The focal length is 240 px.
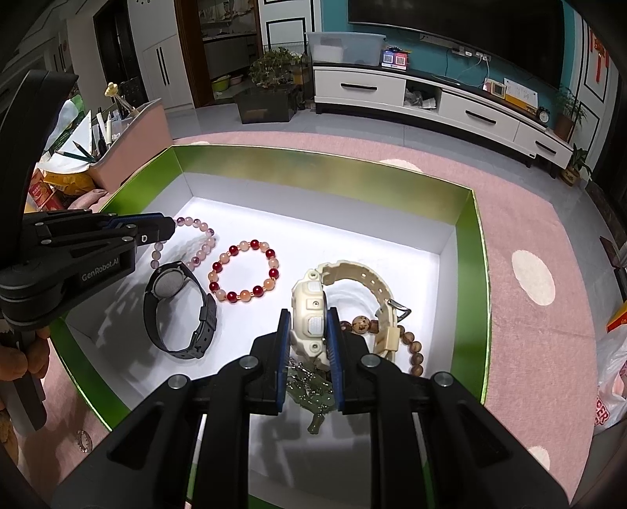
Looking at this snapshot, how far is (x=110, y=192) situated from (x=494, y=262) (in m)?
0.548

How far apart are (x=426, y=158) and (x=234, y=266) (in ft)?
0.923

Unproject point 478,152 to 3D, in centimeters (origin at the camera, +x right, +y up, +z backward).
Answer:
(111.6, 67.2, -120.6)

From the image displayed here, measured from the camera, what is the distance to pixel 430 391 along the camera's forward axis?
2.41 inches

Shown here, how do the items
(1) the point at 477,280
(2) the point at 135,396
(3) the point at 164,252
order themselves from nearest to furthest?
1. (1) the point at 477,280
2. (2) the point at 135,396
3. (3) the point at 164,252

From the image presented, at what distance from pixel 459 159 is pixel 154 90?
315.0 centimetres

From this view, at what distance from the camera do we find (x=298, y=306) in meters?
0.112

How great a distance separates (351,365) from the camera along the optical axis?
7.6 centimetres

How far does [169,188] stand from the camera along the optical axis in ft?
0.721

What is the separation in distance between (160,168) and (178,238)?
0.249 feet

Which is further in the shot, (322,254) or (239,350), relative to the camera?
(322,254)

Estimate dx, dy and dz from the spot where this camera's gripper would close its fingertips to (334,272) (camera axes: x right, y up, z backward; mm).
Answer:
(13, 26, -9)

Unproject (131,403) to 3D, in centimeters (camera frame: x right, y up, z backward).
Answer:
(-13.6, -11.4, -11.8)

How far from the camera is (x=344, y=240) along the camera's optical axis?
0.670 feet

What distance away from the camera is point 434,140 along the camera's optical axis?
1270 millimetres

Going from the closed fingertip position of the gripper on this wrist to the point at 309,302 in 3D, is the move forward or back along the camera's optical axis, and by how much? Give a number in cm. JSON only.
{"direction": "back", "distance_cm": 1.8}

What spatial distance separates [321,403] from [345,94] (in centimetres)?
168.7

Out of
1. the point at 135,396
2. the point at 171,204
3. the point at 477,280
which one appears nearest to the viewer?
the point at 477,280

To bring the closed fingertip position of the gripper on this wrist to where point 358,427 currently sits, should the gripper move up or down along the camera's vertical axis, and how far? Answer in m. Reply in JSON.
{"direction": "down", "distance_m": 0.067}

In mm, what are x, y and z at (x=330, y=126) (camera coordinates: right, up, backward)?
(133, 813, -1383)

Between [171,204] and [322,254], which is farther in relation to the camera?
[171,204]

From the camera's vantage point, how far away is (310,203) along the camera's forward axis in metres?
0.201

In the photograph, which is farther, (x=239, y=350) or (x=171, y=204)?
(x=171, y=204)

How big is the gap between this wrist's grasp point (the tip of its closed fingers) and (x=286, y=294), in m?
0.051

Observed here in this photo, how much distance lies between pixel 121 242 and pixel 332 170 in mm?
145

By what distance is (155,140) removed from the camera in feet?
1.128

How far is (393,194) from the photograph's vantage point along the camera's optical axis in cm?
16.3
